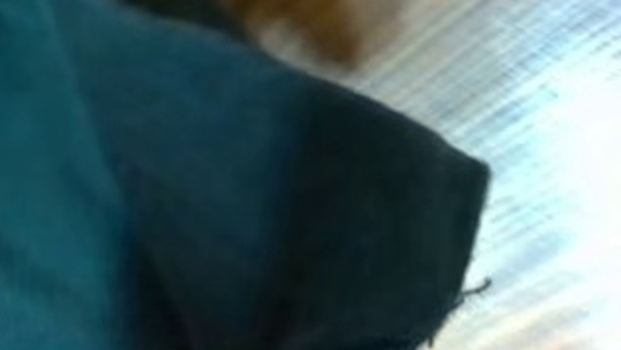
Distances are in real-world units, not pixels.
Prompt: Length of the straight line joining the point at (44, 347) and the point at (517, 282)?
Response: About 4.3 inches.

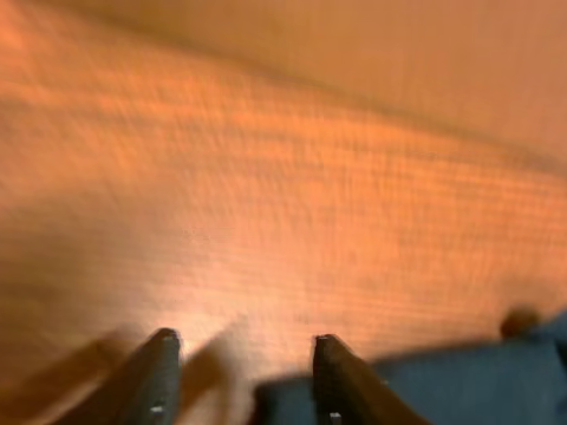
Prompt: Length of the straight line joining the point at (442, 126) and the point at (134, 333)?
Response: About 7.4 inches.

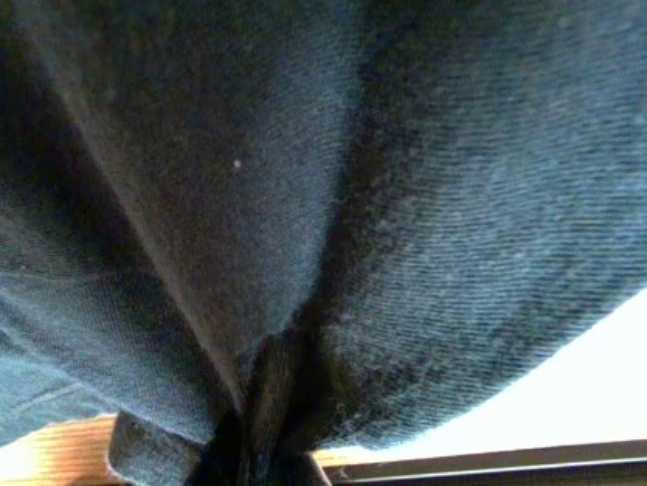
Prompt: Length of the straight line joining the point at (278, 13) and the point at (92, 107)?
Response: About 1.2 inches.

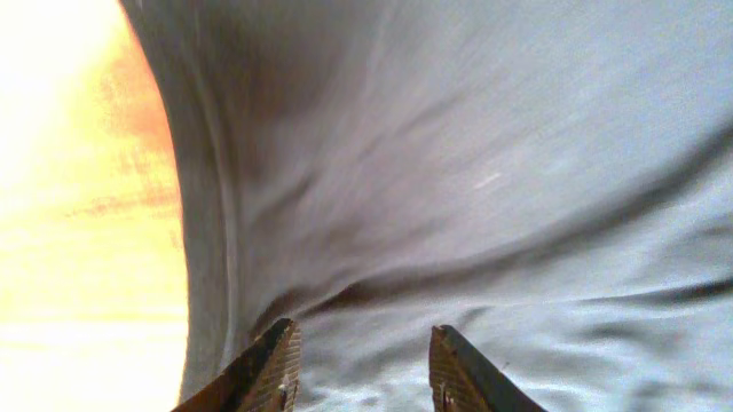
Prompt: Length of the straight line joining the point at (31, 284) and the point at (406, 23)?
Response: About 6.3 inches.

